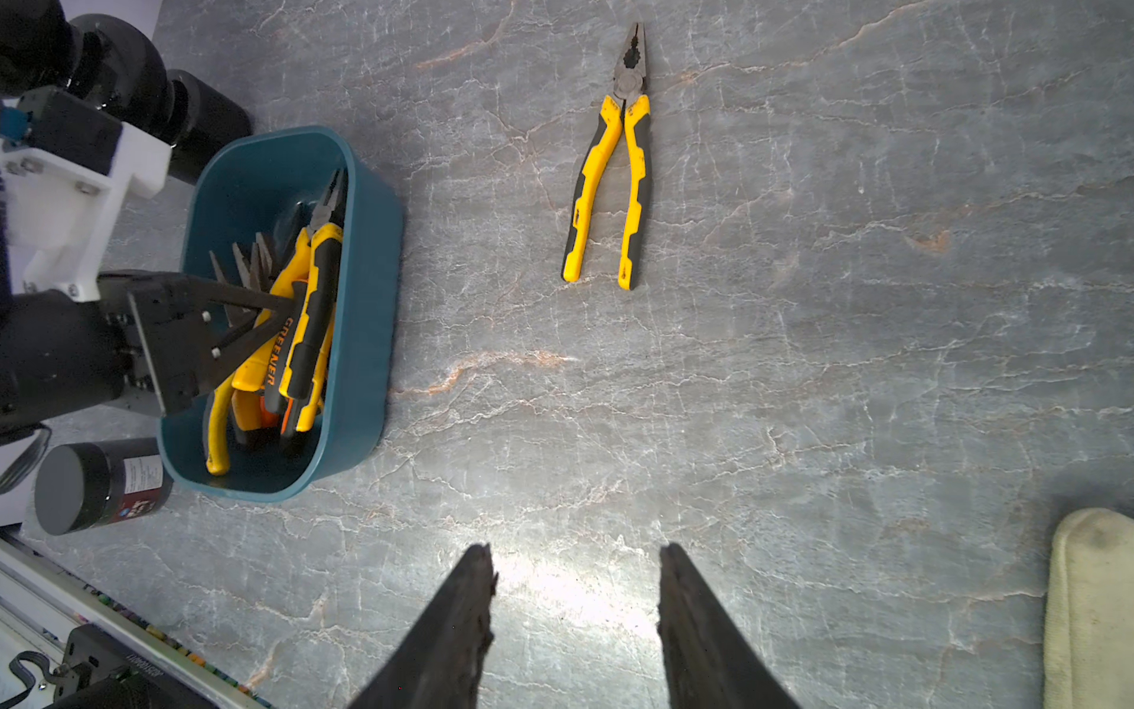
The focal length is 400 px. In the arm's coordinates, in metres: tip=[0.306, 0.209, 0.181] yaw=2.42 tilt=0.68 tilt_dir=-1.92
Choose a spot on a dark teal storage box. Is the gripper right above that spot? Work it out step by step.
Dark teal storage box: pixel (269, 171)
Spot straight below the gripper: (645, 473)
Error right in the picture ≈ -0.294 m
Error up in the picture ≈ 0.217 m
Picture right, in the arm's axes = (cos(yaw), sin(yaw)) = (cos(2.42), sin(2.42)) = (-0.751, 0.661)
Picture up, in the arm's axes = (-sin(yaw), cos(yaw)) = (-0.661, -0.751)
Move = error right · picture right + error up · picture up = -0.294 · (-0.751, 0.661) + 0.217 · (-0.661, -0.751) = (0.077, -0.357) m
Goal = tip + move = (0.306, 0.209) + (0.077, -0.357) = (0.383, -0.148) m
Length of the move = √(0.077² + (-0.357)²) = 0.365 m
Lined up (within 0.02 m)? 0.365 ≥ 0.02, so no
